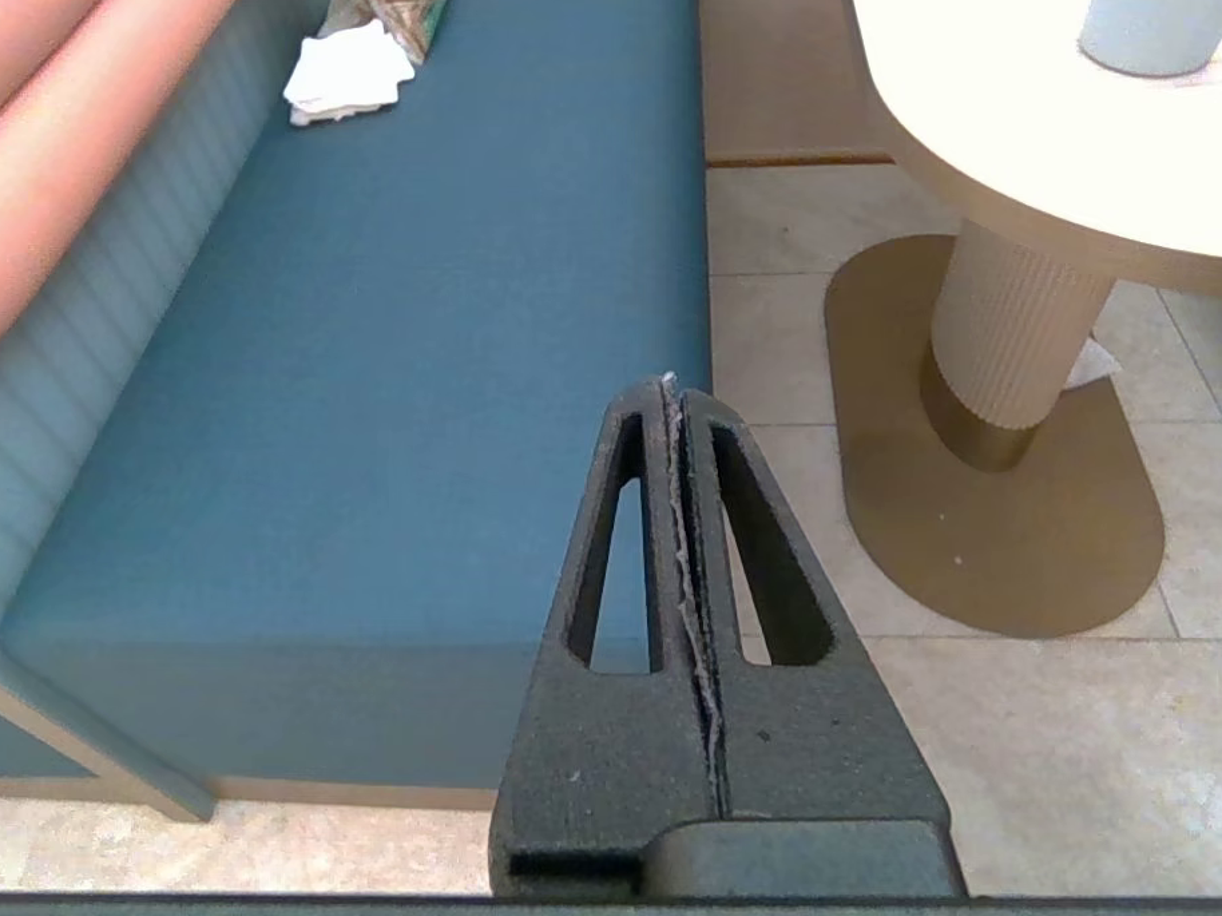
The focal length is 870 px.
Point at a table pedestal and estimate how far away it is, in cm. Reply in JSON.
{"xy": [1003, 510], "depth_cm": 106.0}
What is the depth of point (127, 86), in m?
0.656
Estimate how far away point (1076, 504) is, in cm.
105.7
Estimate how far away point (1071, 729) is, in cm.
89.4
